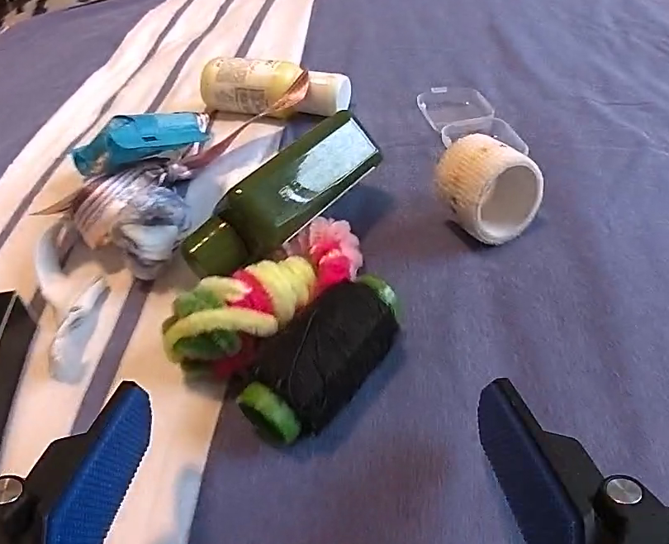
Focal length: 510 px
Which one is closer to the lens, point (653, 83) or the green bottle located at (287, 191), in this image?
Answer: Closer: the green bottle located at (287, 191)
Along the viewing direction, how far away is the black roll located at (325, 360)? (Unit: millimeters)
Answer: Close to 134 millimeters.
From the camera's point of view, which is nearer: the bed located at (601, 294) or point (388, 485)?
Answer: Point (388, 485) is closer to the camera.
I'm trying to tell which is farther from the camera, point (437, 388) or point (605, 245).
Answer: Point (605, 245) lies farther out.
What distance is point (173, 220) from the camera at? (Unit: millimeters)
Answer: 190 millimeters.
